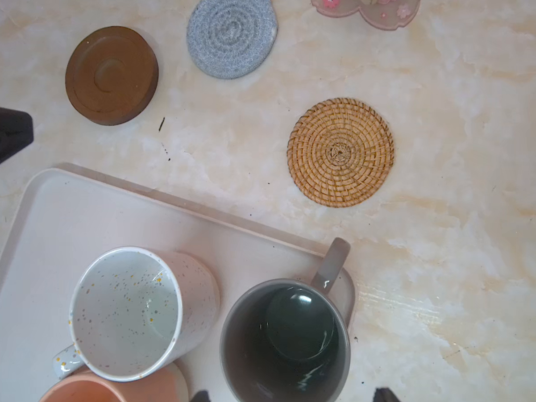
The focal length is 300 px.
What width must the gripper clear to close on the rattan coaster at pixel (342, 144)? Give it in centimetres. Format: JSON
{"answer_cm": 10.7}

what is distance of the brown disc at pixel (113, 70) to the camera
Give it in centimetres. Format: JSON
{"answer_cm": 34.9}

